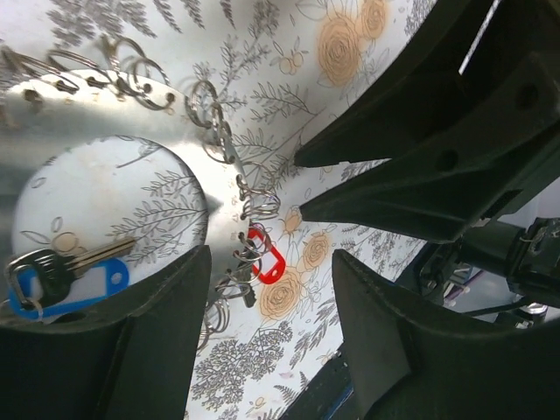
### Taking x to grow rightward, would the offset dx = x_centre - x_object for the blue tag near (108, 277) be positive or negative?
Positive.

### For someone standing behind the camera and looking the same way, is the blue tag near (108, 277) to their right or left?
Left.

